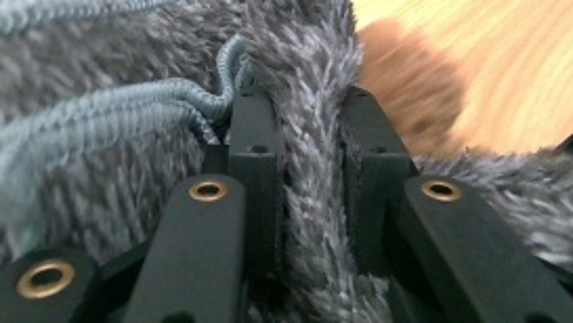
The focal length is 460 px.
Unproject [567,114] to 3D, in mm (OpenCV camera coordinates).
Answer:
(167, -28, 273)

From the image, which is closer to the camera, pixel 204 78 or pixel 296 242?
pixel 296 242

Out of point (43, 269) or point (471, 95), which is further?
point (471, 95)

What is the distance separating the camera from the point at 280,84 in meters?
0.105

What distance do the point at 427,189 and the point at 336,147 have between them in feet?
0.074

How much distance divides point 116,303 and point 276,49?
63 mm

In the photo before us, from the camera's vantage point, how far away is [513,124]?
0.265 m

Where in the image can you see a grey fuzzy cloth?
[34, 89]

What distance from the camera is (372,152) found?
87 millimetres

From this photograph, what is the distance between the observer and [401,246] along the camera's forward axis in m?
0.080

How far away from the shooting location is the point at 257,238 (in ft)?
0.286

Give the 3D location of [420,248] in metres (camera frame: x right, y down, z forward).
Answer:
(0.020, 0.013, 0.070)

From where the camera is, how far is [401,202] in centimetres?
7.8

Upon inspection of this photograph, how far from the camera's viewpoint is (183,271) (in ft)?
0.200

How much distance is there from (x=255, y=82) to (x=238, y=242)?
0.185 ft

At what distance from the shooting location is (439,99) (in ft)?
0.881

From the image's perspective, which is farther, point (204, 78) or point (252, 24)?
point (204, 78)

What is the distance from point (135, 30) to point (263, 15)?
0.152 feet
